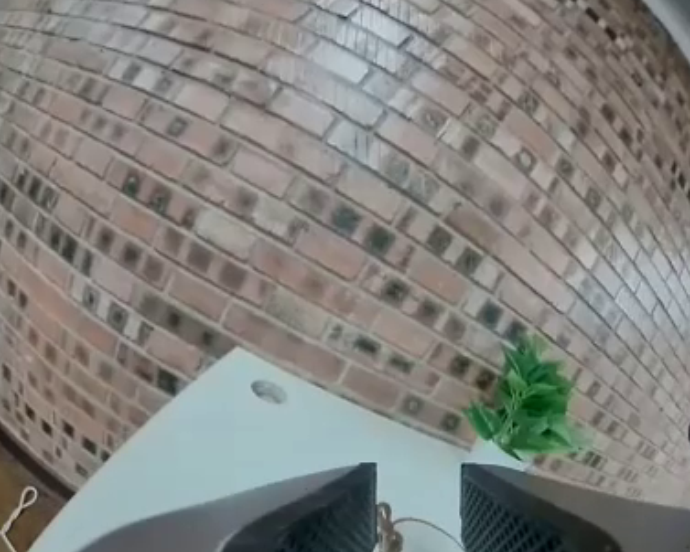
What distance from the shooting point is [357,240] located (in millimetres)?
485

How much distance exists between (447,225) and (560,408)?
0.380 meters

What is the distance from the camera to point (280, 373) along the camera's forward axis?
479mm

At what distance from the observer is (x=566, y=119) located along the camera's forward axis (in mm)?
468

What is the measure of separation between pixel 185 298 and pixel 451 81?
2.058ft

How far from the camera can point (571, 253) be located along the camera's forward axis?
0.478 m

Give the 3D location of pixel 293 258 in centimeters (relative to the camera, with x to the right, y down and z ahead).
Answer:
(-8.7, -3.0, 48.8)

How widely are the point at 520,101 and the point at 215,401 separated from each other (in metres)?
0.745

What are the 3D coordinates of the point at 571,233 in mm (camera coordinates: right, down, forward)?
(474, -117, 476)

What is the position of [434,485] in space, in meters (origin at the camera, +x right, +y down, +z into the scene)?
(0.128, 0.326, 0.335)

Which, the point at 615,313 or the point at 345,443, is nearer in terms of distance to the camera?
the point at 345,443

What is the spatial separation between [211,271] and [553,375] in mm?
623

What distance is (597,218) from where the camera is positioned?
47.4 centimetres

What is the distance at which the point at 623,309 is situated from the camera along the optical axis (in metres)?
0.478

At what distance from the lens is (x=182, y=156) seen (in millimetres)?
485

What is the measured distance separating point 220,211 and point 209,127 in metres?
0.158

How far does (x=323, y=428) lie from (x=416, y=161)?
0.470 meters

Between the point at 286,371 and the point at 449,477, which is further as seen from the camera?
the point at 286,371

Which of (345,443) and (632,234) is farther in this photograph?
(632,234)

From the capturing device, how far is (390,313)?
489 mm

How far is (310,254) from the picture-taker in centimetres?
48.7
